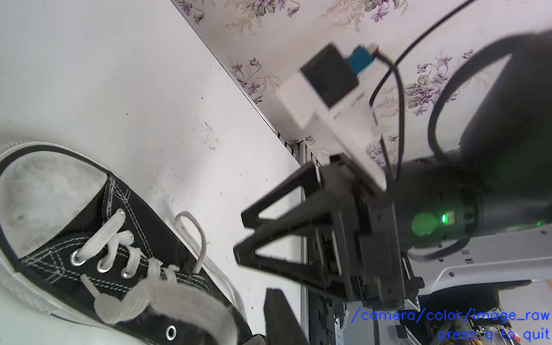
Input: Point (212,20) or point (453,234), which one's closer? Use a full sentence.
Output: Between point (453,234) and point (212,20), the one closer to the camera is point (453,234).
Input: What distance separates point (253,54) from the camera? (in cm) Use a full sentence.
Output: From the viewpoint of this photo, point (253,54) is 53.0 cm away.
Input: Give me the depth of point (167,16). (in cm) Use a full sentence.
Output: Relative to the camera, point (167,16) sits at a depth of 34.9 cm.
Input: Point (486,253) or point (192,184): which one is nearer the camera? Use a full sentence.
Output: Looking at point (486,253) and point (192,184), the camera sits closer to point (192,184).
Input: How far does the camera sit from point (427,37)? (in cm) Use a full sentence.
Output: From where the picture was taken, point (427,37) is about 50.9 cm away.
